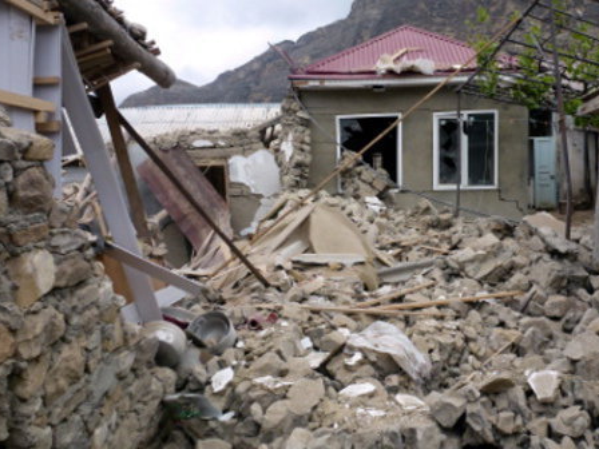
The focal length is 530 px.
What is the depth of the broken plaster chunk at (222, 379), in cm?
367.0
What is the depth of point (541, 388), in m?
3.645
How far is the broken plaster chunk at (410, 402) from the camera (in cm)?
360.9
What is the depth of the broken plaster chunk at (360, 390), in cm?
372.9
